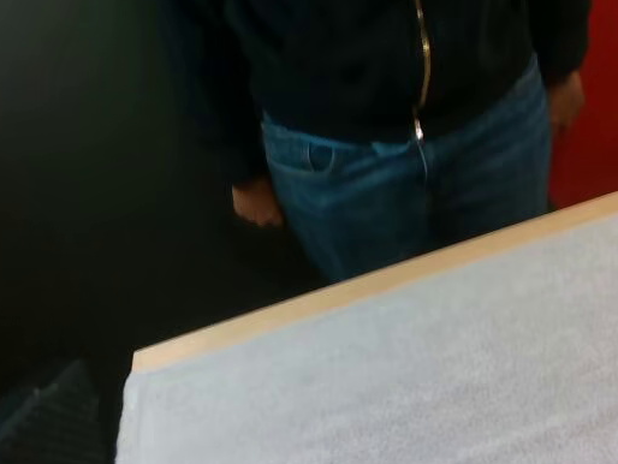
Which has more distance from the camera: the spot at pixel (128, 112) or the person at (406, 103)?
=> the spot at pixel (128, 112)
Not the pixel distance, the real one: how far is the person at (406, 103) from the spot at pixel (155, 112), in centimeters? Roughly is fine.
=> 42cm
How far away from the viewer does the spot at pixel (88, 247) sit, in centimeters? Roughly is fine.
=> 120cm
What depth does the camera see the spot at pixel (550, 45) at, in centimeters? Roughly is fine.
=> 97cm
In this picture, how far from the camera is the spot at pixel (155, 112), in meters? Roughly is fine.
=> 1.10m
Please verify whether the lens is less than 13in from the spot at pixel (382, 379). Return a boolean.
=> false
